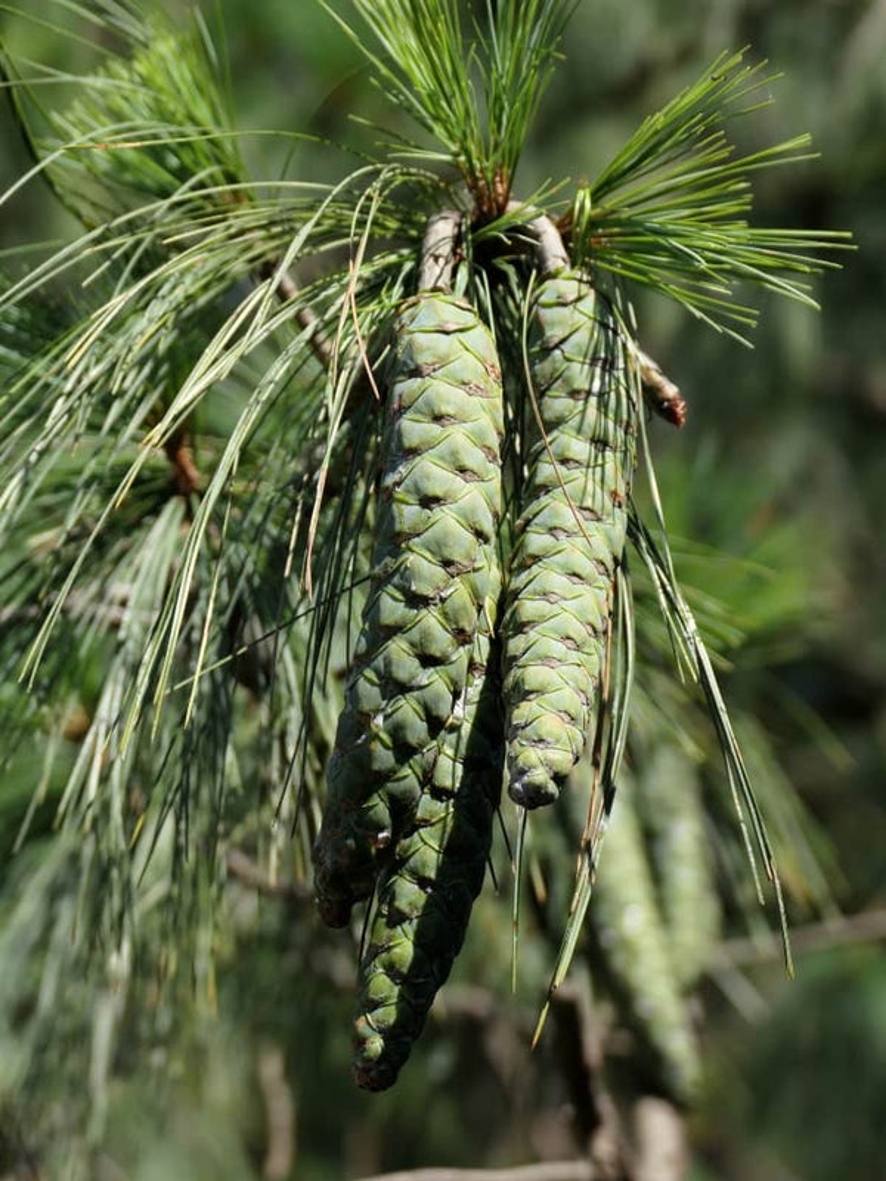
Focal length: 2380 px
the green pine cone at pixel (417, 589) len = 19.0 centimetres
the green pine cone at pixel (417, 589) measured width = 3.4 centimetres
the brown branch at pixel (660, 391) width, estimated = 1.0 centimetres
